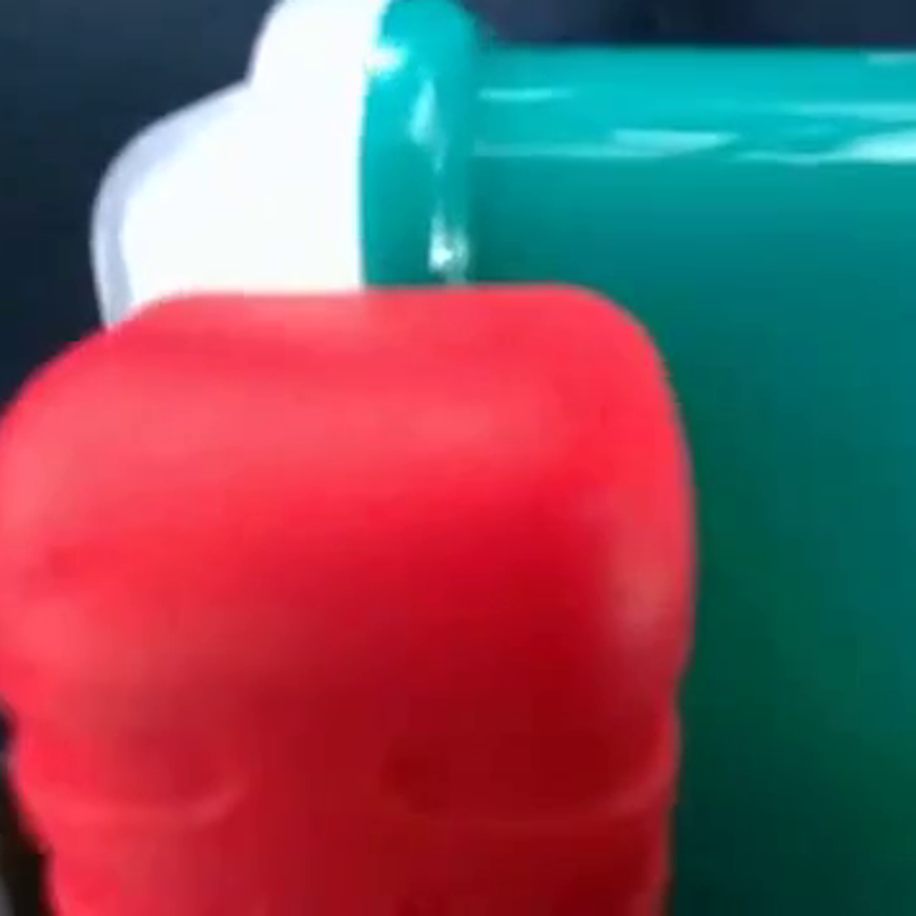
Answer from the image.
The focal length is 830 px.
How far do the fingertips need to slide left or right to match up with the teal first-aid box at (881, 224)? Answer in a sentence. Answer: The left/right displacement of the teal first-aid box at (881, 224) relative to the tool tip is 0.6 in right.
